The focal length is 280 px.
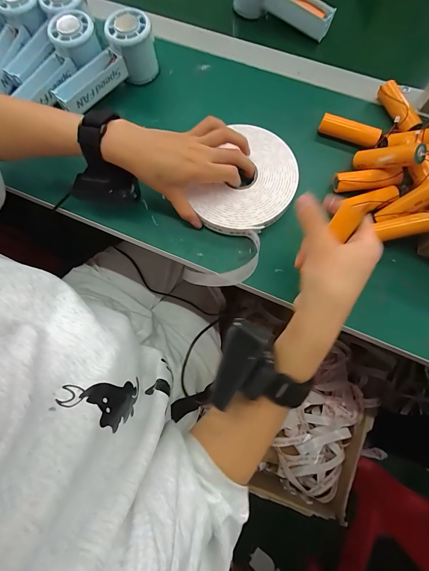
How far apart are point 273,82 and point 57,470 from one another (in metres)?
0.481

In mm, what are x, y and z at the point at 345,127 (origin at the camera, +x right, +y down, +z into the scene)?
(162, -196, 345)

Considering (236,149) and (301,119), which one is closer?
(236,149)

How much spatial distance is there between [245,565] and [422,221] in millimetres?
1058

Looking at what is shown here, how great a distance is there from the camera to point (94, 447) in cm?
17.0

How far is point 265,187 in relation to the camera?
32.6 centimetres

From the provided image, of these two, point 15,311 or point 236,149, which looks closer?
point 15,311

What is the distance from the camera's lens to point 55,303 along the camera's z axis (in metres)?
0.248

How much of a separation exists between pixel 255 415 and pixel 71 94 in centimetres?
42.6

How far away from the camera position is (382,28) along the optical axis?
1.924ft

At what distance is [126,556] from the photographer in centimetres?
14.2

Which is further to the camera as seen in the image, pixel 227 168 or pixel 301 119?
pixel 301 119

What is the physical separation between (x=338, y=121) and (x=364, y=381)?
59.7 cm

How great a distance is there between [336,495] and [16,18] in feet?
3.335

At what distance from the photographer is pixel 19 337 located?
0.642ft

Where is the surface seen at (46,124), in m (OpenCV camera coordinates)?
(-0.169, -0.162, 0.279)

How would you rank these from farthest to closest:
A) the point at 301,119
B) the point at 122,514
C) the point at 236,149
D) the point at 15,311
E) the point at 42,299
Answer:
the point at 301,119 > the point at 236,149 > the point at 42,299 > the point at 15,311 > the point at 122,514

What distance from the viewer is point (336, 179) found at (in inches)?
12.84

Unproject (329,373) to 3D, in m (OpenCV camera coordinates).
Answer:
(0.273, 0.208, 0.662)

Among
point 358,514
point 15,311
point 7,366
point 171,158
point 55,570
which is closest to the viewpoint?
point 55,570

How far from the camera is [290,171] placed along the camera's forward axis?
329 mm

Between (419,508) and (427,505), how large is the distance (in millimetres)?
32

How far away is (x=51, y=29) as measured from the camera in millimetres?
342
